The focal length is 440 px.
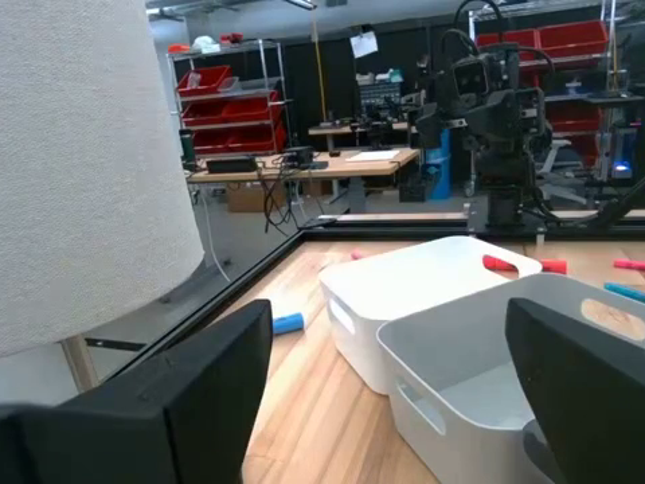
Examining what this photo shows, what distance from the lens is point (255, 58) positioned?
5.20 meters

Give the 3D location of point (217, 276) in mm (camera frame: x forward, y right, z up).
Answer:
(3055, -719, -236)

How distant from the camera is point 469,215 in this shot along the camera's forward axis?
0.79m

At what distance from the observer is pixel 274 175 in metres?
2.19

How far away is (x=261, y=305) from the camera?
101 mm

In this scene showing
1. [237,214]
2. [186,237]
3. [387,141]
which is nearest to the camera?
[186,237]

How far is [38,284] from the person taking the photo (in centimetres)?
17.5

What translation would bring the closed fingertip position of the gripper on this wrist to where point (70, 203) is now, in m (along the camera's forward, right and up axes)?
(0.070, -0.117, 0.035)

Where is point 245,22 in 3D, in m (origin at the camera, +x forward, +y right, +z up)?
(5.160, -0.892, 2.566)

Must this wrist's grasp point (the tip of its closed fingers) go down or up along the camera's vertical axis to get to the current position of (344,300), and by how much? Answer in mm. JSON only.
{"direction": "down", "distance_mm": 33}

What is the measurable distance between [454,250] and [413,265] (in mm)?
58

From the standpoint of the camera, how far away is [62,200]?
0.18 metres

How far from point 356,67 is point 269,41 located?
1.06m

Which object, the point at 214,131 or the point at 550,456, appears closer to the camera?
the point at 550,456

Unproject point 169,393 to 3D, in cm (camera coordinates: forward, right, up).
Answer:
(6.3, -2.1, -2.1)

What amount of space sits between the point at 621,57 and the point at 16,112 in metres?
4.46

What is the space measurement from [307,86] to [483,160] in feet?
15.78

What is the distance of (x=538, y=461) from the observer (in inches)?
7.62

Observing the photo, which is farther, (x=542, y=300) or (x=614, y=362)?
(x=542, y=300)

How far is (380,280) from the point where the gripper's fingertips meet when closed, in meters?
0.37

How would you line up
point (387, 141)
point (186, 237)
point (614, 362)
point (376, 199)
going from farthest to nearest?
point (376, 199) > point (387, 141) > point (186, 237) > point (614, 362)

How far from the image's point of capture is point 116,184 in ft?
0.63

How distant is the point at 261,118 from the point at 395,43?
1726mm

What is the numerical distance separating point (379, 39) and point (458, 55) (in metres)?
4.75

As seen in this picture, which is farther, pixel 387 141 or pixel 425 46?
pixel 425 46

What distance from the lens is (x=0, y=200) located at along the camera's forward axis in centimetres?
16.5

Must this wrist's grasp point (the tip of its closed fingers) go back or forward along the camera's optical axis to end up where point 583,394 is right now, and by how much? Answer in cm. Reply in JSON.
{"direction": "back", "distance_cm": 3.4}
